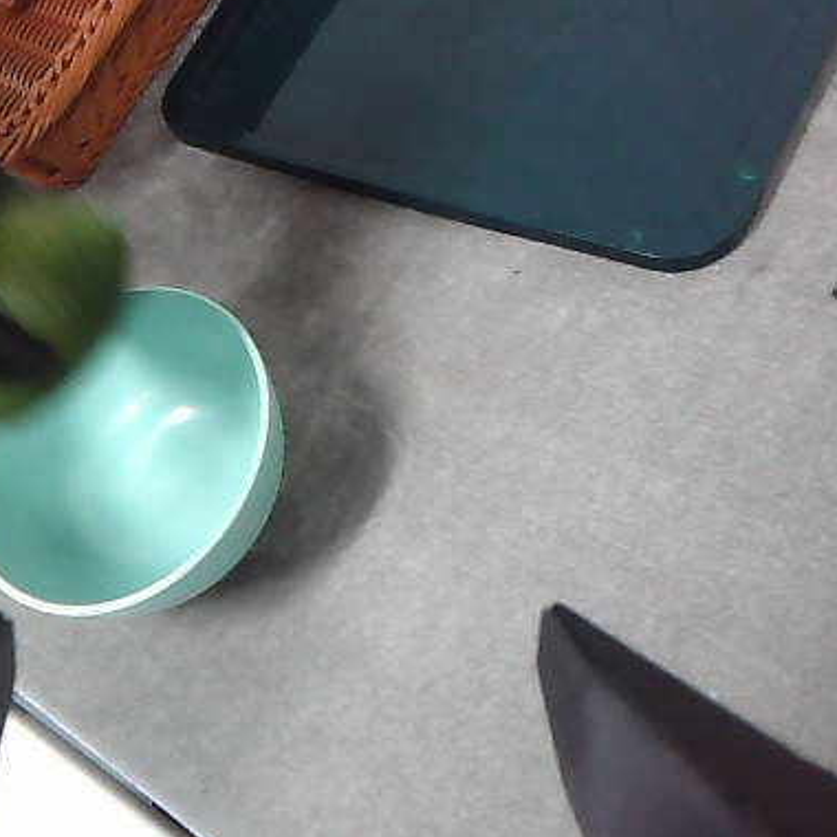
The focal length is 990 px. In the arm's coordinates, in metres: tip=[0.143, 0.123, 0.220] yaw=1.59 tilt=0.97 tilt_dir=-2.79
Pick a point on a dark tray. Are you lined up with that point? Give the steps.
Dark tray: at (523, 56)
Going straight down, the gripper lands at: (570, 834)
Error right in the image ≈ 0.024 m, after correcting for the viewing angle (in raw pixels, the point is left of the landing spot)
Error up in the image ≈ 0.289 m
Image right, in the arm's axes = (cos(yaw), sin(yaw)) = (cos(1.59), sin(1.59)) = (-0.019, 1.000)
Image up, in the arm's axes = (-sin(yaw), cos(yaw)) = (-1.000, -0.019)
Move = error right × image right + error up × image up = 0.024 × (-0.019, 1.000) + 0.289 × (-1.000, -0.019) = (-0.289, 0.019) m
Goal = tip + move = (0.143, 0.123) + (-0.289, 0.019) = (-0.146, 0.142) m
Distance to move = √((-0.289)² + 0.019²) = 0.290 m
Lined up (within 0.02 m)? 0.290 ≥ 0.02, so no
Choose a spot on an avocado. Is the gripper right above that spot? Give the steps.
Avocado: at (42, 283)
Going straight down, the gripper lands at: (570, 834)
Error right in the image ≈ -0.094 m
Error up in the image ≈ 0.121 m
Image right, in the arm's axes = (cos(yaw), sin(yaw)) = (cos(1.59), sin(1.59)) = (-0.019, 1.000)
Image up, in the arm's axes = (-sin(yaw), cos(yaw)) = (-1.000, -0.019)
Move = error right × image right + error up × image up = -0.094 × (-0.019, 1.000) + 0.121 × (-1.000, -0.019) = (-0.119, -0.096) m
Goal = tip + move = (0.143, 0.123) + (-0.119, -0.096) = (0.024, 0.027) m
Distance to move = √((-0.119)² + (-0.096)²) = 0.153 m
Lined up (within 0.02 m)? 0.153 ≥ 0.02, so no
